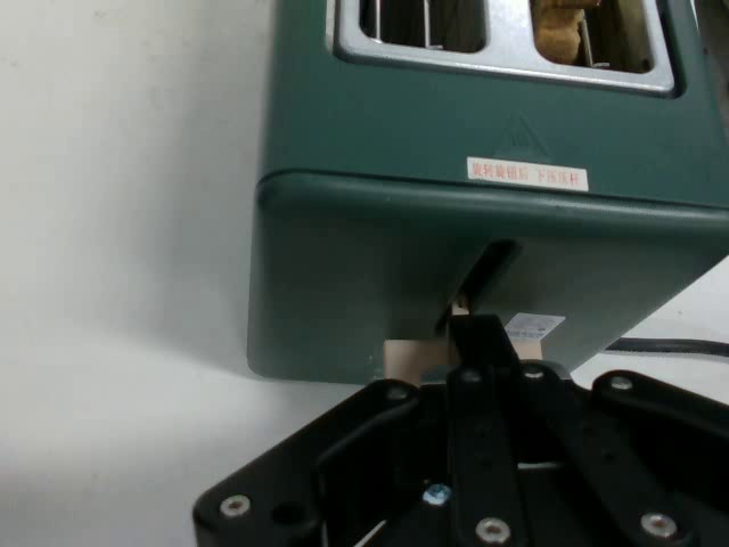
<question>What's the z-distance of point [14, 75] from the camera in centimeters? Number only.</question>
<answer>34.2</answer>
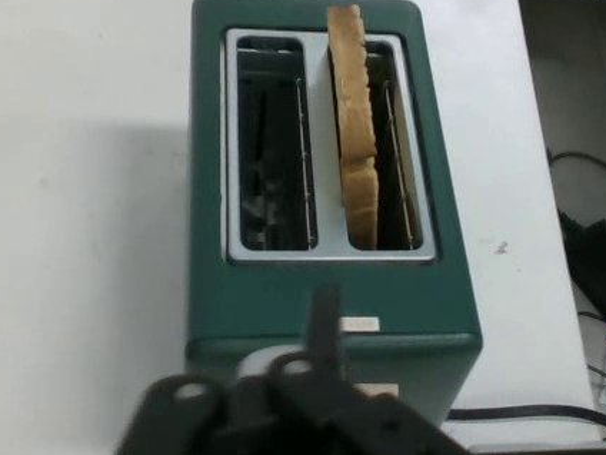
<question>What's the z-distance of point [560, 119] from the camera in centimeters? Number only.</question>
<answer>141.9</answer>
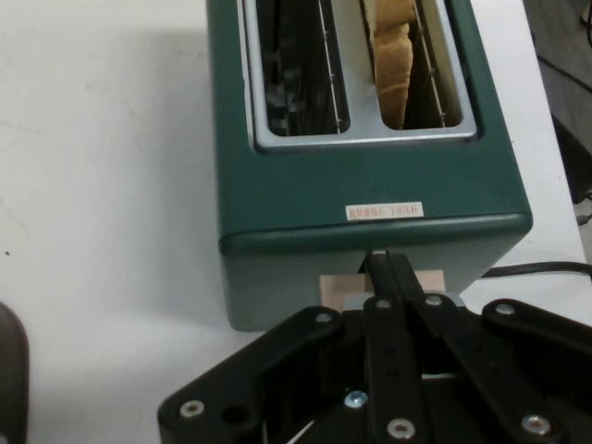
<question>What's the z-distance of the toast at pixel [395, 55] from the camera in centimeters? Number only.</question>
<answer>23.1</answer>
